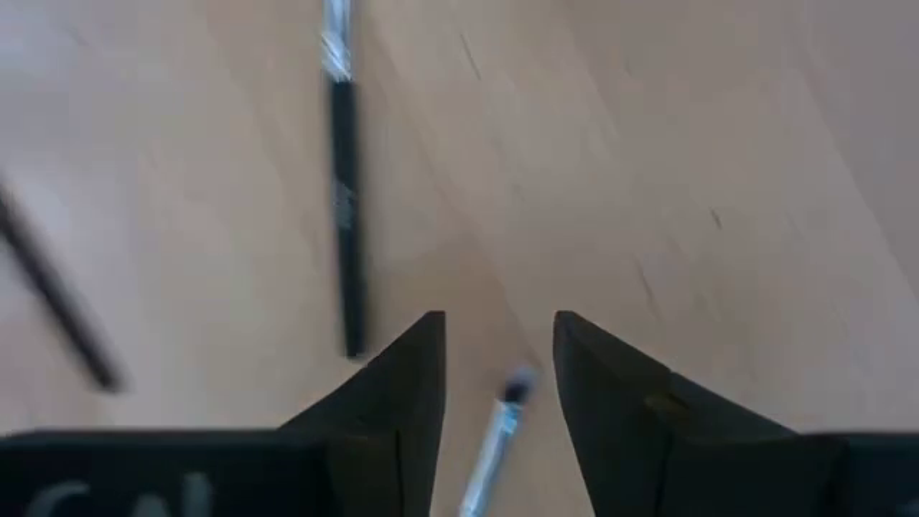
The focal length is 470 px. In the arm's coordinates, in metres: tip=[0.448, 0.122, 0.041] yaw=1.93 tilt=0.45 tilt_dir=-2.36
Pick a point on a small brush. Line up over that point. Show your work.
Small brush: pixel (509, 404)
Going straight down, the gripper lands at: (514, 326)
Error right in the image ≈ -0.001 m
Error up in the image ≈ -0.023 m
Image right, in the arm's axes = (cos(yaw), sin(yaw)) = (cos(1.93), sin(1.93)) = (-0.352, 0.936)
Image up, in the arm's axes = (-sin(yaw), cos(yaw)) = (-0.936, -0.352)
Move = error right * image right + error up * image up = -0.001 * (-0.352, 0.936) + (-0.023) * (-0.936, -0.352) = (0.022, 0.007) m
New position = tip + move = (0.448, 0.122) + (0.022, 0.007) = (0.470, 0.129) m
Length of the move = sqrt(0.022^2 + 0.007^2) = 0.023 m
Lined up before the move (within 0.02 m)? 0.023 >= 0.02, so no
